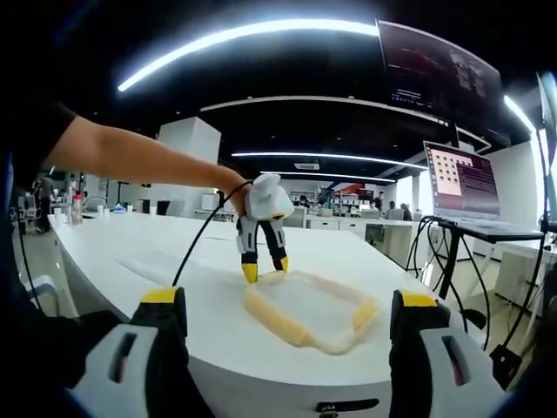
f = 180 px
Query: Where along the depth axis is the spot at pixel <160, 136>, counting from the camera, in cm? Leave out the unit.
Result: 309.3
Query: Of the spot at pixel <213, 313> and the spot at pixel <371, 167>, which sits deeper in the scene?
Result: spot at pixel <371, 167>
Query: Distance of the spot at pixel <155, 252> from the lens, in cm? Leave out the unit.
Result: 42.9
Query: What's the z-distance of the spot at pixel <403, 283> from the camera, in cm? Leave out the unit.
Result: 33.1
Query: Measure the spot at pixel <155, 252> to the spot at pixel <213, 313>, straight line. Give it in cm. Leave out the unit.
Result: 35.7
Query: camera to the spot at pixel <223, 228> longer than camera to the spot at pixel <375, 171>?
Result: No.
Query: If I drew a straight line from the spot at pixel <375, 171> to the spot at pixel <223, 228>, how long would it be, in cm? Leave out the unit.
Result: 545.1
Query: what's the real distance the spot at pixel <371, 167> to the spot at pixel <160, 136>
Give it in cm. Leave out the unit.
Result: 574.5
